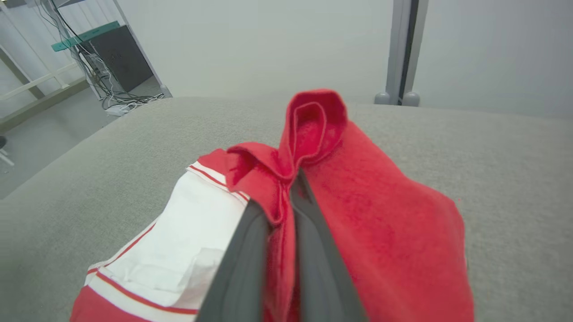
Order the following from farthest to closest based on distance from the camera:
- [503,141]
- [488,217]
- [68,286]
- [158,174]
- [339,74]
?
1. [339,74]
2. [158,174]
3. [503,141]
4. [68,286]
5. [488,217]

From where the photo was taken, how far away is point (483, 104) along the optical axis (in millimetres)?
509

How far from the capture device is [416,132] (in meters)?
0.266

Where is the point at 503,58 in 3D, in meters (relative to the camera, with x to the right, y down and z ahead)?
(0.457, -0.207, 0.436)

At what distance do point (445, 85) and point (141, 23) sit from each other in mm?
1065

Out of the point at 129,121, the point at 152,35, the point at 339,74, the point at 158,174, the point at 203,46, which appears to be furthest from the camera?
the point at 152,35

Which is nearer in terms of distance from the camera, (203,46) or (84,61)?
(203,46)

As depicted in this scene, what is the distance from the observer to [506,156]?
0.213 metres

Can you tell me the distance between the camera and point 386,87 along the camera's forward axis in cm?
58.4

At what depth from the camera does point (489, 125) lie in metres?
0.259

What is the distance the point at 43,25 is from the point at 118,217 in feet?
7.919

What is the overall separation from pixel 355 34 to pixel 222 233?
1.813 ft

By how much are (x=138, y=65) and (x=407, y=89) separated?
2.243m

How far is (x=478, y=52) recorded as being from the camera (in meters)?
0.452

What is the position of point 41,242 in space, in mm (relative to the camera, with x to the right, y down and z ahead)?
(-290, 102, 245)

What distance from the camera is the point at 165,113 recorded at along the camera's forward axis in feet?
1.531

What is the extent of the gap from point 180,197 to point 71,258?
0.133 meters

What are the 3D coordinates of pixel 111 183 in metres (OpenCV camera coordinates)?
(-0.241, 0.036, 0.299)

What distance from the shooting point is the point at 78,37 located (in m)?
1.453

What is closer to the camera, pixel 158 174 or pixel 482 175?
pixel 482 175

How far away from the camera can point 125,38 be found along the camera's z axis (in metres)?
1.789

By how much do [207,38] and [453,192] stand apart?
81.8 cm
